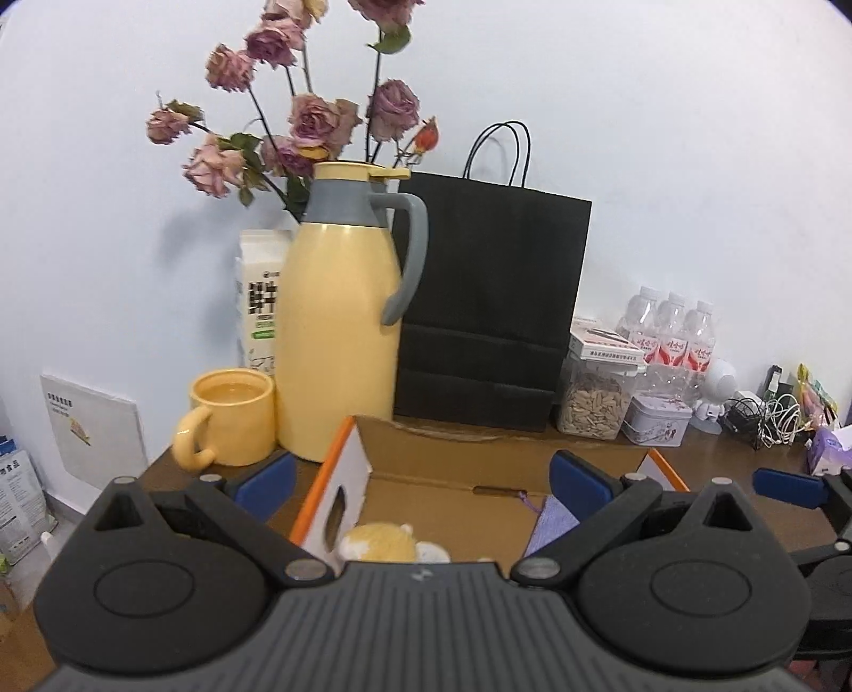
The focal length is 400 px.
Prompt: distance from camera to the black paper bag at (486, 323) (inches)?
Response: 20.3 inches

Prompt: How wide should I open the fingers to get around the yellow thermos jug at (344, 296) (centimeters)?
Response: 12.5 centimeters

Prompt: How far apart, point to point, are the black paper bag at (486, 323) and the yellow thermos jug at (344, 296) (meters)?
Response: 0.218 meters

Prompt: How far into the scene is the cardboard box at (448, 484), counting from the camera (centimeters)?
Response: 40.0 centimeters

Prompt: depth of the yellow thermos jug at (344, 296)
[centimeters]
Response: 36.5 centimeters

